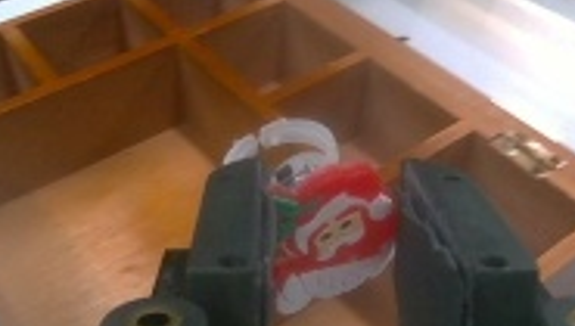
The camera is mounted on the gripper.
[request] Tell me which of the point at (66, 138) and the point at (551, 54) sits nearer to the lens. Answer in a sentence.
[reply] Looking at the point at (66, 138) and the point at (551, 54), what sits nearer the lens is the point at (66, 138).
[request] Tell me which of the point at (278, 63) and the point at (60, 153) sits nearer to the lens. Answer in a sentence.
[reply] Looking at the point at (278, 63) and the point at (60, 153), what sits nearer the lens is the point at (60, 153).
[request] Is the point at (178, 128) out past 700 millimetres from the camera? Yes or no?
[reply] No.
